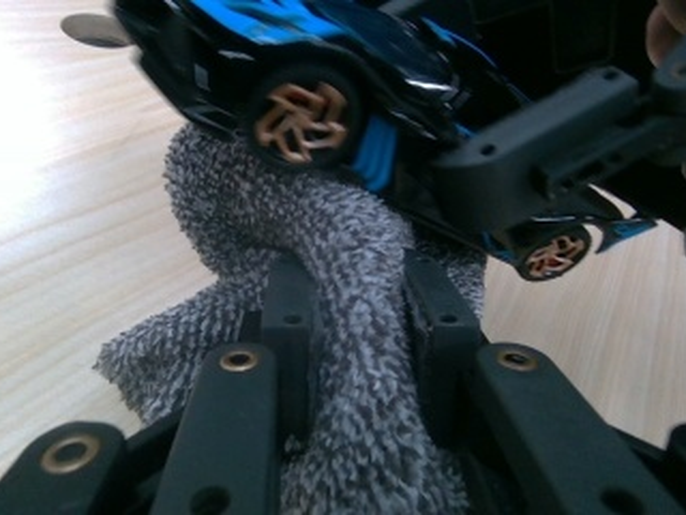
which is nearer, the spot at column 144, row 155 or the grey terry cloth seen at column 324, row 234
The grey terry cloth seen at column 324, row 234
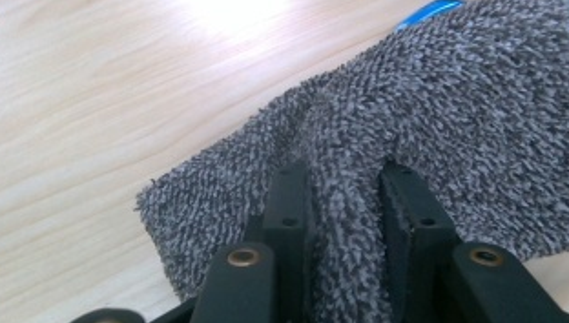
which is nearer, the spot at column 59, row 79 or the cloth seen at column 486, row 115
The cloth seen at column 486, row 115
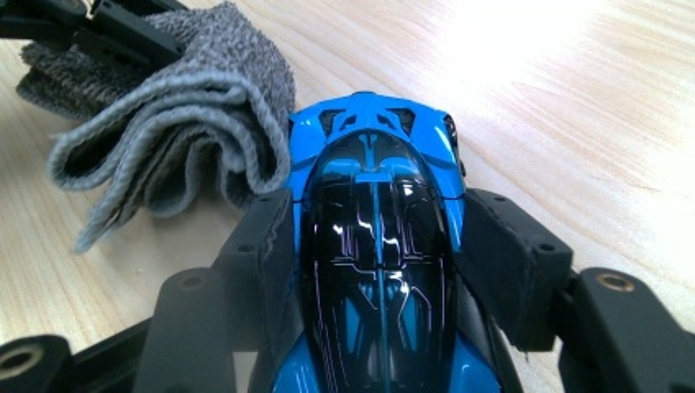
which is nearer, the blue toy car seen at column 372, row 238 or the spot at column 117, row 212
The blue toy car seen at column 372, row 238
